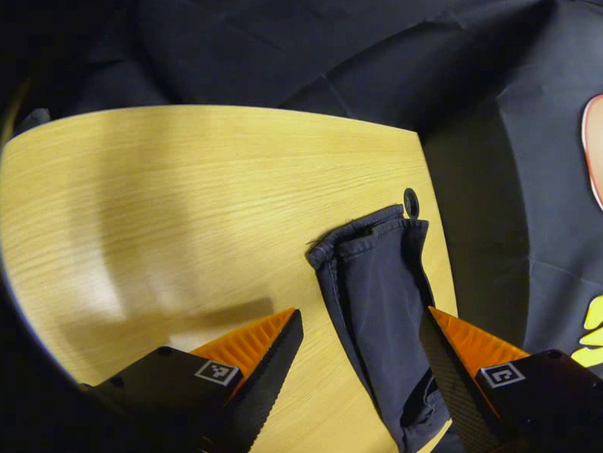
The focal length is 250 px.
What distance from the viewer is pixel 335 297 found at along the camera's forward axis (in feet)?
0.711

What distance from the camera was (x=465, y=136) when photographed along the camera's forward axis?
0.347 metres

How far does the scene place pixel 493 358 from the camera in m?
0.066

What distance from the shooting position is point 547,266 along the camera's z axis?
274mm

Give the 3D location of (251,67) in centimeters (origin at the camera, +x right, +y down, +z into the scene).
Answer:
(-14.0, -38.0, 42.4)

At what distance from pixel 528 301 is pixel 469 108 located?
463 mm

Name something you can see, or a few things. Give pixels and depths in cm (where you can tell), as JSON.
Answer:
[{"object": "pale wooden table", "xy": [171, 189], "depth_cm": 15.0}, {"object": "dark blue denim jeans", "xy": [378, 295]}]

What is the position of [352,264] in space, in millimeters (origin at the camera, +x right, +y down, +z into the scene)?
(46, 39, 216)

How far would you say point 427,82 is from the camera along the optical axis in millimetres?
362

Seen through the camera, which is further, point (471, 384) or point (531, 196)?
point (531, 196)

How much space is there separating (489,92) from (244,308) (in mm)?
499

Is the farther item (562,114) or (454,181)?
(454,181)

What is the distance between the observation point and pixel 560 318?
0.253 m

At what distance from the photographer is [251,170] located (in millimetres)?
192

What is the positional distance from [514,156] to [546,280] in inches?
11.27

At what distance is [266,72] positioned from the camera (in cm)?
43.5

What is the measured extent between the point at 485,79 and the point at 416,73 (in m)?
0.148

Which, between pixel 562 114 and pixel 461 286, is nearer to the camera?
pixel 562 114
